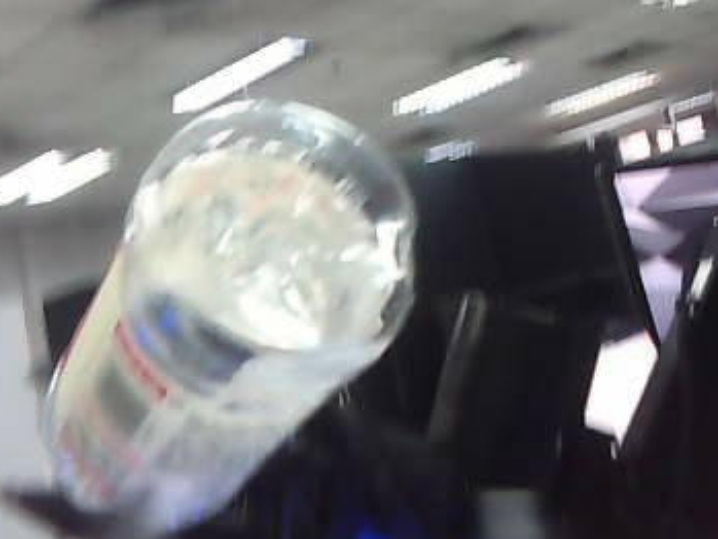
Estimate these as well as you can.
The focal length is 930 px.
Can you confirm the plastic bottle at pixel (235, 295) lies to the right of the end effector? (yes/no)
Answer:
No
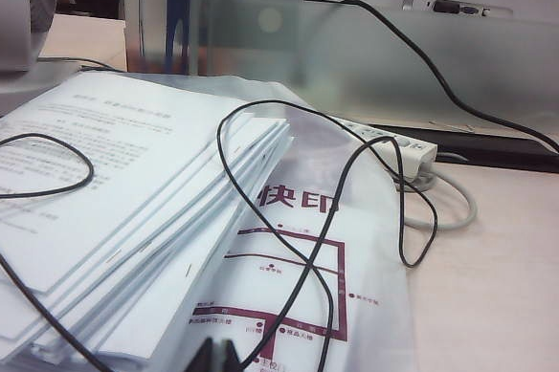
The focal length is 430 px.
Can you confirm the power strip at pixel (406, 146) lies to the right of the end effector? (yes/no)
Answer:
Yes
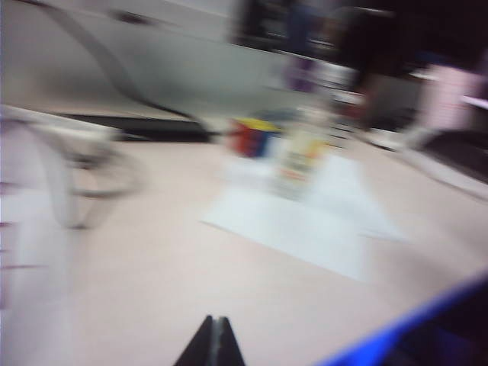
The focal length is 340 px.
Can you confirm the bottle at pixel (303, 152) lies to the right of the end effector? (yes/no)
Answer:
Yes
